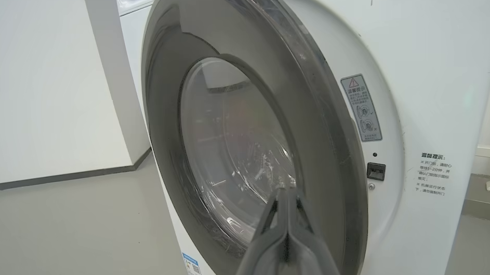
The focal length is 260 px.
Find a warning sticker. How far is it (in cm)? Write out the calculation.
Pixel: (362, 108)
Opposite edges: (351, 76), (374, 140)
Span in pixels = sqrt((374 - 351)^2 + (140 - 76)^2) = 68 px
Physical span: about 8.0 cm
Distance from the camera = focal length * physical span / span in pixels = 260 * 8.0 / 68 = 30.6 cm
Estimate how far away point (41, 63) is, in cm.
144.6
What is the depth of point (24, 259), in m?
0.949
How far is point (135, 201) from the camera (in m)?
1.320
